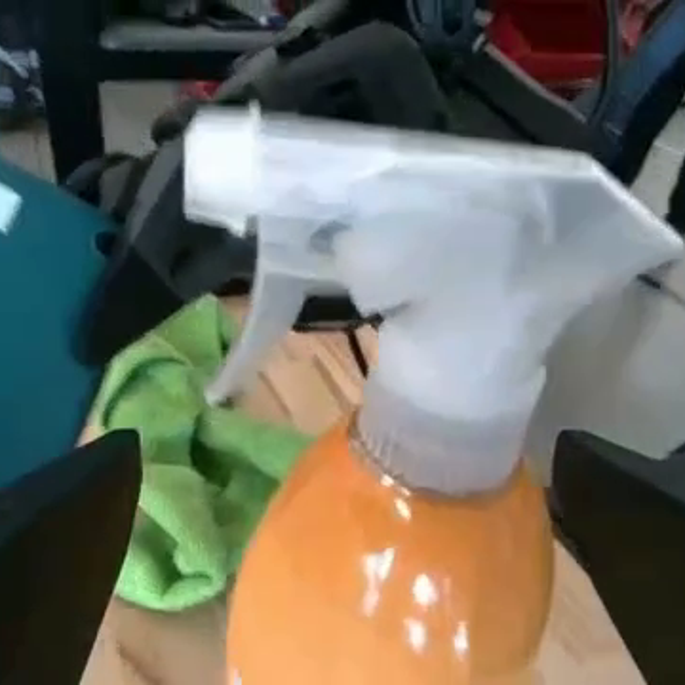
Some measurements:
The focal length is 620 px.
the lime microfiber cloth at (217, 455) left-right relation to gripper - Left
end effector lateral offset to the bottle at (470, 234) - Right: 2.1 centimetres
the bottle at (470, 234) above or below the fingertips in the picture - Above
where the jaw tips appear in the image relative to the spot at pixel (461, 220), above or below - Below
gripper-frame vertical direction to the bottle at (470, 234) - Up
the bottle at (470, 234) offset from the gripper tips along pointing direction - 1.0 centimetres
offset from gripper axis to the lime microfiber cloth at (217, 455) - Left: 5.4 centimetres / down: 12.2 centimetres
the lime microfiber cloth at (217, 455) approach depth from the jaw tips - 21.4 centimetres
